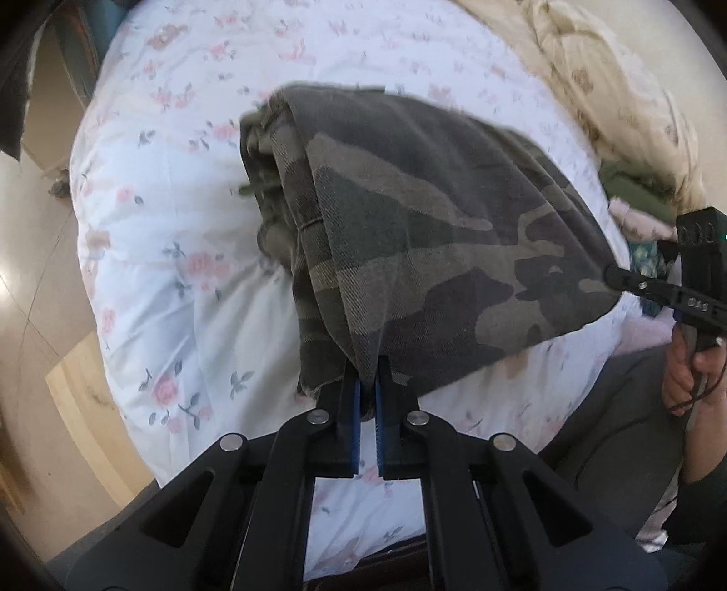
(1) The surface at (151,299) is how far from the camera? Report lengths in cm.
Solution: ~14.3 centimetres
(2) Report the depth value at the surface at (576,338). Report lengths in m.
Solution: ~0.293 metres
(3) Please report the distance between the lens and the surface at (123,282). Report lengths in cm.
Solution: ~13.6 centimetres
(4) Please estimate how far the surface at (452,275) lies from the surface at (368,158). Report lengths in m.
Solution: ~0.066 metres
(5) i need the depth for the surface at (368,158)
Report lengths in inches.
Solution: ~4.4 inches
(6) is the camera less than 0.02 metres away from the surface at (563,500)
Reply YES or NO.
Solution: NO
